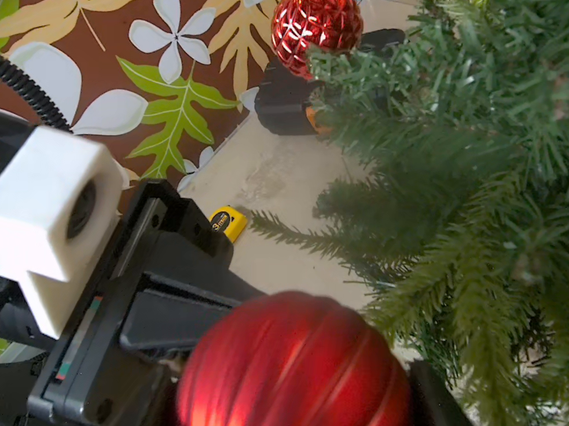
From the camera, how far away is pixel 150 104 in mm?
663

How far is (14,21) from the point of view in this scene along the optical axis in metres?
0.490

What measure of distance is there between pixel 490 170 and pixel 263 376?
15.3 cm

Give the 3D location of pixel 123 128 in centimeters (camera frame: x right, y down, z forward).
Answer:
(-27.6, -13.6, 65.3)

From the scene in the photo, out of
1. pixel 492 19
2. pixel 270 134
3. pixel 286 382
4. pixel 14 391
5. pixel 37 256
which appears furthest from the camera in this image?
pixel 270 134

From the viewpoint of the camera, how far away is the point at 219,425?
76 mm

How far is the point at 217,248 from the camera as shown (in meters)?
0.222

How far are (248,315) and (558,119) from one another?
0.098 m

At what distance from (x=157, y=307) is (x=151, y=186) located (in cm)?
6.0

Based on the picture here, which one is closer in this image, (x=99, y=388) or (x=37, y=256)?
(x=37, y=256)

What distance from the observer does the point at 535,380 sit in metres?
0.193

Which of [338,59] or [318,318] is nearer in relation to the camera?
[318,318]

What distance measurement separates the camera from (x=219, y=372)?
0.081 m

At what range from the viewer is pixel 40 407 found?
0.489 feet

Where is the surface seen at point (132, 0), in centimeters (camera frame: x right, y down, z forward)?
(-23.2, -30.3, 56.2)

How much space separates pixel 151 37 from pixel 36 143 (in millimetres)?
577

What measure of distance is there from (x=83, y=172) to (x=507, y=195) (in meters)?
0.160

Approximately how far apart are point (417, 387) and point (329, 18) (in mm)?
176

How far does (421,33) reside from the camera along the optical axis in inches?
6.05

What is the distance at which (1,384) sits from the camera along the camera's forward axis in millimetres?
413

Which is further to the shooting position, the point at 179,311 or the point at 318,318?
the point at 179,311

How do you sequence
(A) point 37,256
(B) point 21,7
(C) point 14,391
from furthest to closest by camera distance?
(B) point 21,7 > (C) point 14,391 > (A) point 37,256

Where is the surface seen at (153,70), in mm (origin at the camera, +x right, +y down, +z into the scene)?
(-221, -226, 636)
